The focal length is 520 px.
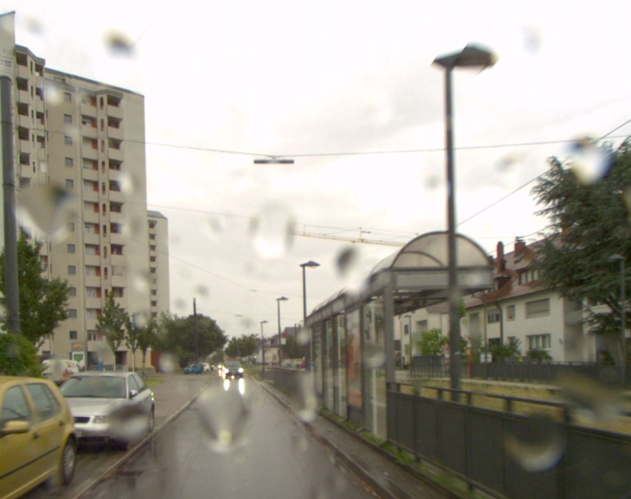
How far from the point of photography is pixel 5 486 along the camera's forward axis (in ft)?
13.6

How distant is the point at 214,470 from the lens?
7.37m

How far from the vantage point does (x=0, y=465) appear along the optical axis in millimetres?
4112

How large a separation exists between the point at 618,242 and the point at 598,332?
263 inches

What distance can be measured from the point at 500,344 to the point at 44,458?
50.2 meters

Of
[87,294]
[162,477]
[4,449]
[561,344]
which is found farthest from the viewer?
[87,294]

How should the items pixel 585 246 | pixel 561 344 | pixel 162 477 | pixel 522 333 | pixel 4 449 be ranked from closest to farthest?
pixel 4 449, pixel 162 477, pixel 585 246, pixel 561 344, pixel 522 333

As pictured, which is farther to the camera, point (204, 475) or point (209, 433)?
point (209, 433)

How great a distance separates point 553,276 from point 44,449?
98.3 ft

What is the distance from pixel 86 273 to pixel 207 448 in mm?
57457

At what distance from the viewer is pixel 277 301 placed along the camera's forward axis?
26.9 metres

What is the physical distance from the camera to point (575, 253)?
1301 inches

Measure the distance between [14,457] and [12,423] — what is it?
85 cm

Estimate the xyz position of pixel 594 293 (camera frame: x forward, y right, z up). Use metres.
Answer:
(27.83, 13.22, -2.48)

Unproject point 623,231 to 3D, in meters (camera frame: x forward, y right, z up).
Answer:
(27.21, 13.80, 0.41)

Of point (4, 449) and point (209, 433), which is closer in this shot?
point (4, 449)

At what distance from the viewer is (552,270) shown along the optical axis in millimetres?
31736

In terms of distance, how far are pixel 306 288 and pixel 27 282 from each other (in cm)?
1098

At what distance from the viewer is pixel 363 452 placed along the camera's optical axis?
806 centimetres

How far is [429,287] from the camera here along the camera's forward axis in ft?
25.4

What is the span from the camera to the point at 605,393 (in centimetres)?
1810

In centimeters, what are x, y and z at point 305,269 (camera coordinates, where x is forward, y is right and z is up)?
(1762, -50, -74)

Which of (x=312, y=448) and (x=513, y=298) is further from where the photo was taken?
(x=513, y=298)
